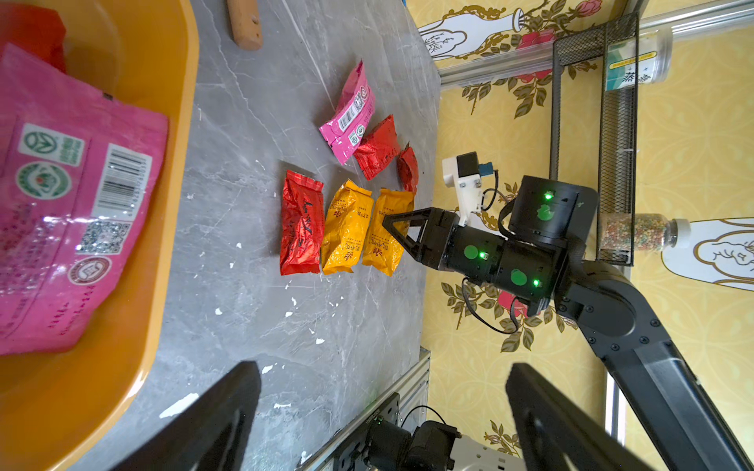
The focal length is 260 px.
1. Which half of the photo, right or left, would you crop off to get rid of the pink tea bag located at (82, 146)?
left
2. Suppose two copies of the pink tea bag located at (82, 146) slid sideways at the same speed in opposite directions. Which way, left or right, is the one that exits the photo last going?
right
